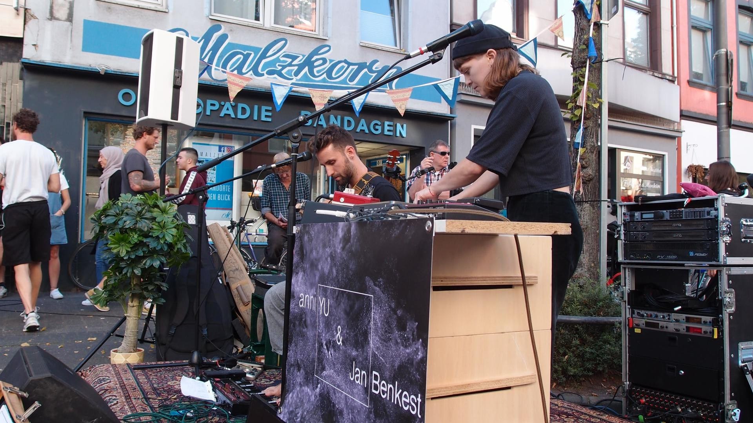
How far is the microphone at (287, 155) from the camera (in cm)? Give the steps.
Opposite edges: (271, 163), (313, 157)
Actual size across the line of sight ≈ 24.6 cm
Size in the image = √((313 − 271)² + (163 − 157)²) = 42 px
Focal length ≈ 530 px
Distance from the camera = focal length × actual size / size in the image = 530 × 24.6 / 42 = 310.4 cm
